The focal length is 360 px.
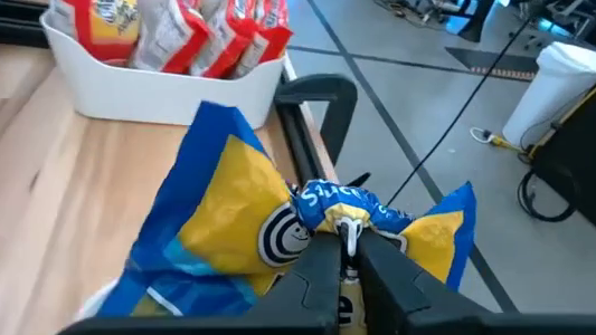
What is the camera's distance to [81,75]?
30.8cm

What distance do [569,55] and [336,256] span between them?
2.312 metres

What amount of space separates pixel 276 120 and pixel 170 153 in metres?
0.122

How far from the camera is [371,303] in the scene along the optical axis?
81 mm

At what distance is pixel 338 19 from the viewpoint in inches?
121.06

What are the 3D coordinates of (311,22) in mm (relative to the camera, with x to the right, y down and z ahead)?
(107, -1130, 2861)

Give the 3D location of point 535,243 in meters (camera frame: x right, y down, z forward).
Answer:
(1.029, 0.332, 1.513)

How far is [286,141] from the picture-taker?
0.378 meters

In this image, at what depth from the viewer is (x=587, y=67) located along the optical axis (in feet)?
5.685

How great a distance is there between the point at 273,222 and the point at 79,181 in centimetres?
24.2

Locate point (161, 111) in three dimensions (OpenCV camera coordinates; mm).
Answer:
(-125, -52, 343)

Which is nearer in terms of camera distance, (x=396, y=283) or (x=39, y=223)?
(x=396, y=283)

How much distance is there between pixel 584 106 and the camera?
5.451 feet

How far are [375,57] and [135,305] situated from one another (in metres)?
2.717

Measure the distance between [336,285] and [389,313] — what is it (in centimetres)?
1.2

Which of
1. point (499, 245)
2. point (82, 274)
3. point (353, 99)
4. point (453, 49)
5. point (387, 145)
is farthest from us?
point (453, 49)

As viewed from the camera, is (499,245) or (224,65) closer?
(224,65)

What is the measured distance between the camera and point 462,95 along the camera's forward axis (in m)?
2.458

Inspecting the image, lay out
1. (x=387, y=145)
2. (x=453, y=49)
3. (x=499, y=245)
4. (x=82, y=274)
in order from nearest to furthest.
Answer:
(x=82, y=274) < (x=499, y=245) < (x=387, y=145) < (x=453, y=49)

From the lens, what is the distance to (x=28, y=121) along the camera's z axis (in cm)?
32.8

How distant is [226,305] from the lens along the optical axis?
0.363 feet

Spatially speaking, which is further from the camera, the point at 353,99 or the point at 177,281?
the point at 353,99

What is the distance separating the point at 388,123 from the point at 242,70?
1.739 m
